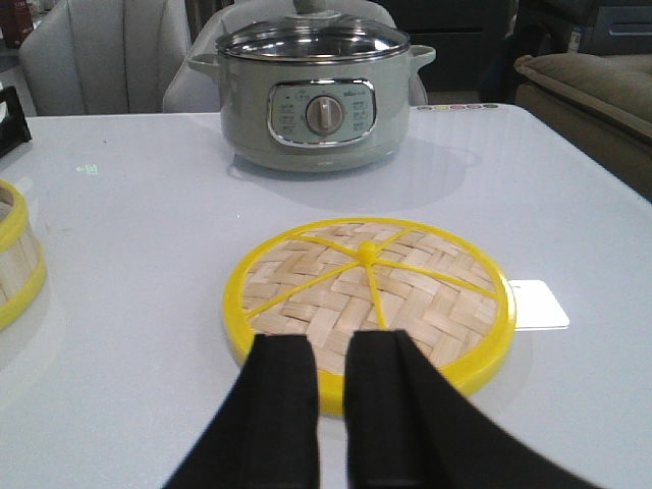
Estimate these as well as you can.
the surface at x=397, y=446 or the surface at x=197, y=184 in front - The surface at x=397, y=446.
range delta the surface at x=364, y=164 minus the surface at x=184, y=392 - 29 cm.
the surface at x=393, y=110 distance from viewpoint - 60 cm.
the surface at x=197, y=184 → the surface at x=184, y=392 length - 33 cm.
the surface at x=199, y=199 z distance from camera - 57 cm.
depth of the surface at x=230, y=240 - 49 cm.
